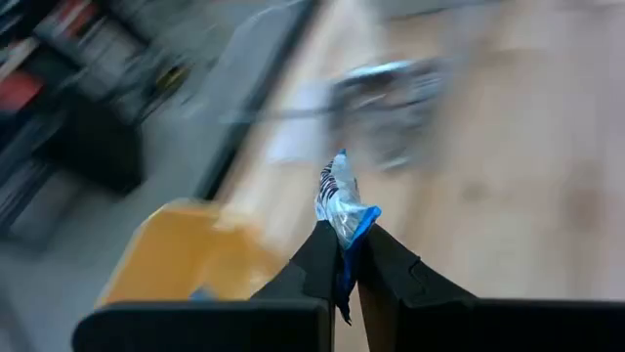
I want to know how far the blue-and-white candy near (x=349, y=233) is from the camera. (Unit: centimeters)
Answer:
That's 9.0 cm.
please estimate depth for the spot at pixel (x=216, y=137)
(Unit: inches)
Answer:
Somewhere near 77.8 in.
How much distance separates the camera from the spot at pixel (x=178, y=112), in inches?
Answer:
About 94.6 in.
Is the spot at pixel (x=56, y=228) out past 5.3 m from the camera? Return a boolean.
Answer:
false
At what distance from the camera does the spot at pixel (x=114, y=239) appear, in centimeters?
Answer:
Approximately 190.9 cm.
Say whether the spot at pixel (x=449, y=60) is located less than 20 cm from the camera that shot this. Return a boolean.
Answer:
false
